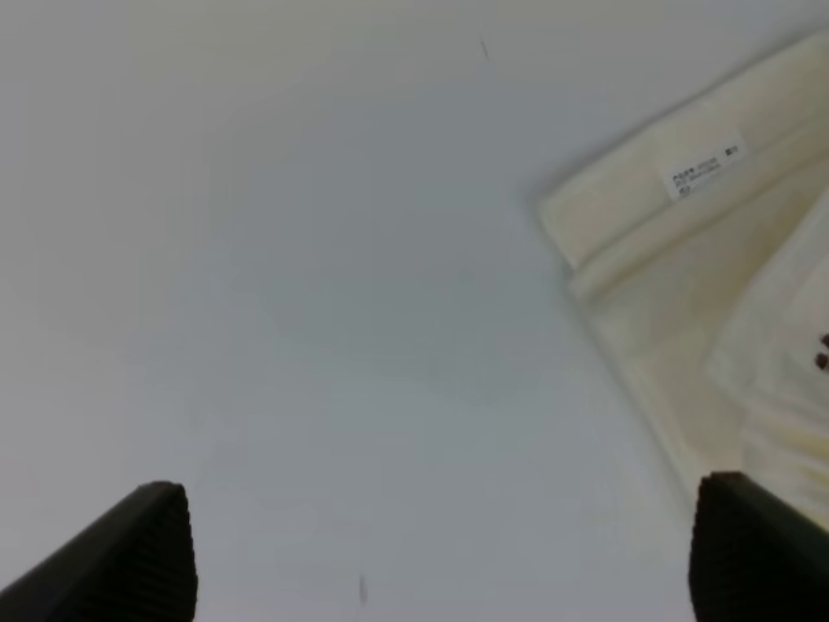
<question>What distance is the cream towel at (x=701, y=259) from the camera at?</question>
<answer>0.258 metres</answer>
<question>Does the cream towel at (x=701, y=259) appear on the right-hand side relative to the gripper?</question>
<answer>yes</answer>
